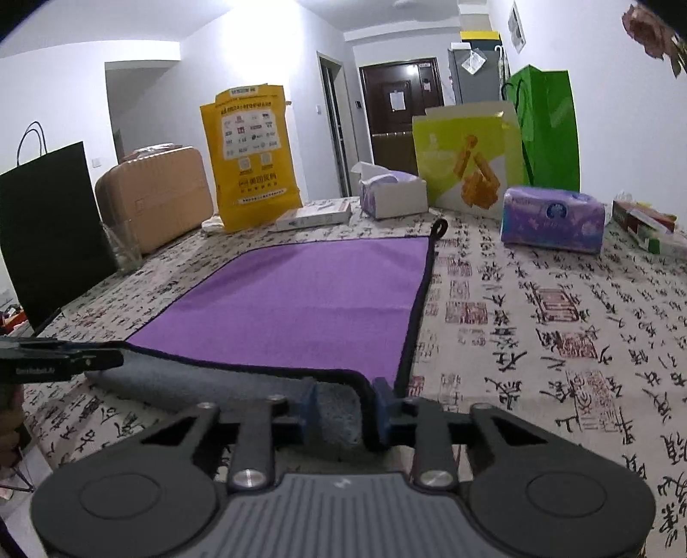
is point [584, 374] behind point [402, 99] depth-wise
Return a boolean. False
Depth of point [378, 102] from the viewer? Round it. 412 cm.
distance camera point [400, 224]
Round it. 50 cm.
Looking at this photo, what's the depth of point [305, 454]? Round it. 15 cm.
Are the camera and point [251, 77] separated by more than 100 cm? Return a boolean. True
